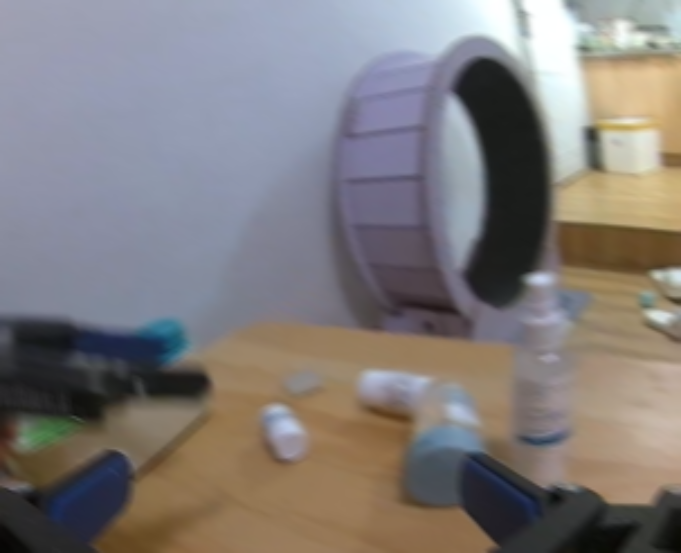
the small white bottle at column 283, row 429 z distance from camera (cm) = 37.1
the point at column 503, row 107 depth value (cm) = 157.4
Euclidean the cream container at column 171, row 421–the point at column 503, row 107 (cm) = 151.3
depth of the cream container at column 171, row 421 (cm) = 41.5
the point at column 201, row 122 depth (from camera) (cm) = 111.8
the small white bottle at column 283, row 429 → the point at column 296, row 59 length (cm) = 116.7
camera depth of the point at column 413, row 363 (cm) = 47.9
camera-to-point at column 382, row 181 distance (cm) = 119.6
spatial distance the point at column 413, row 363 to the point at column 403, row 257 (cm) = 77.3
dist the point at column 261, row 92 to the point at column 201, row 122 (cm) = 19.5
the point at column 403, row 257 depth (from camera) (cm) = 123.6
